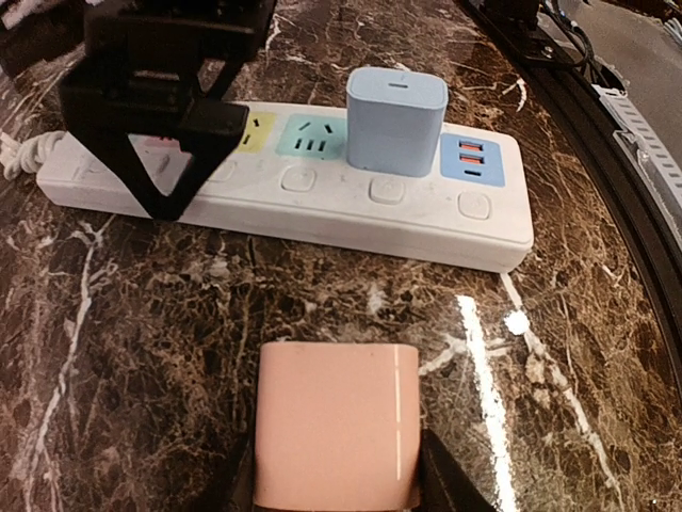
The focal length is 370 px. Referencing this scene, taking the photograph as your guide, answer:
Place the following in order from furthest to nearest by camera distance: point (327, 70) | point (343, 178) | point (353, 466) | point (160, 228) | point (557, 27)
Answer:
point (557, 27), point (327, 70), point (160, 228), point (343, 178), point (353, 466)

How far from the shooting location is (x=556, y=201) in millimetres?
198

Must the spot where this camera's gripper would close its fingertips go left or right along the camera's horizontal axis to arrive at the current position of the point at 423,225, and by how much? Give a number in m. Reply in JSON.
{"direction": "right", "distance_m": 0.037}

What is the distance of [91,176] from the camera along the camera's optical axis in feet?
0.600

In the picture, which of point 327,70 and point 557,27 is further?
point 557,27

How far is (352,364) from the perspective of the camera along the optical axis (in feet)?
0.278

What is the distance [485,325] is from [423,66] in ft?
0.725

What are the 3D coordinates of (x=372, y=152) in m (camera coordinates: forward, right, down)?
(0.163, 0.018, -0.048)

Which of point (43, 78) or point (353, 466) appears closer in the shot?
point (353, 466)

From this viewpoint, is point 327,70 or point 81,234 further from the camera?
point 327,70

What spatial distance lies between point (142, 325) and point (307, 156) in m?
0.120

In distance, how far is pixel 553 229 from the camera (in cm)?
18.8

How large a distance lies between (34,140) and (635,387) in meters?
0.436

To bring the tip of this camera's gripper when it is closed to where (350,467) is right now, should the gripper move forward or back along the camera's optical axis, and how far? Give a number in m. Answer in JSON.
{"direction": "back", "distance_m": 0.019}

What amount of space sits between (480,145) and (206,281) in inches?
6.32

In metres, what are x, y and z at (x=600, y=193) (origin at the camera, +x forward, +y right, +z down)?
(0.201, 0.184, -0.044)

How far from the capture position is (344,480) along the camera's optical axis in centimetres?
7.2

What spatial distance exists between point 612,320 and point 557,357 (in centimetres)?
4.6

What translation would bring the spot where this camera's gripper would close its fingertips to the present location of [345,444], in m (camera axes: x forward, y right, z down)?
(-0.016, 0.001, -0.012)

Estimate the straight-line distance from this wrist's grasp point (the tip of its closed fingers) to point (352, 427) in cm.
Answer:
2.1

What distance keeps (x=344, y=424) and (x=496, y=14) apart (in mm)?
420

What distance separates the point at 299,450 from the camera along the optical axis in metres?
0.076

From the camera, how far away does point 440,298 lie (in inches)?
6.70

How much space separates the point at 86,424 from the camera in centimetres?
14.0

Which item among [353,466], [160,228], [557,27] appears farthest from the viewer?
[557,27]

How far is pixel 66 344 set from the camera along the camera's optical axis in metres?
0.161

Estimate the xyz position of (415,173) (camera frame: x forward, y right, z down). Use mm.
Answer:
(168, 39, -40)
